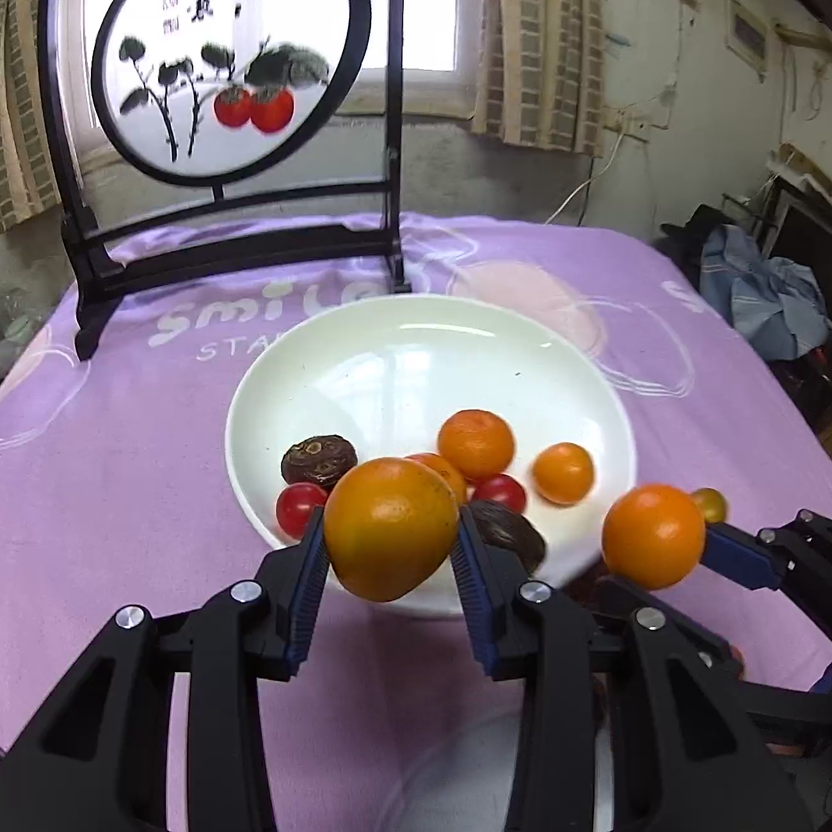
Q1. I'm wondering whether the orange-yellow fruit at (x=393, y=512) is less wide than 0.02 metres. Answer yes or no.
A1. no

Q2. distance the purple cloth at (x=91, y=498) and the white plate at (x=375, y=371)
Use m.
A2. about 0.232 metres

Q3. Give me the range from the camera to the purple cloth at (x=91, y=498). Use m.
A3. about 0.214 metres

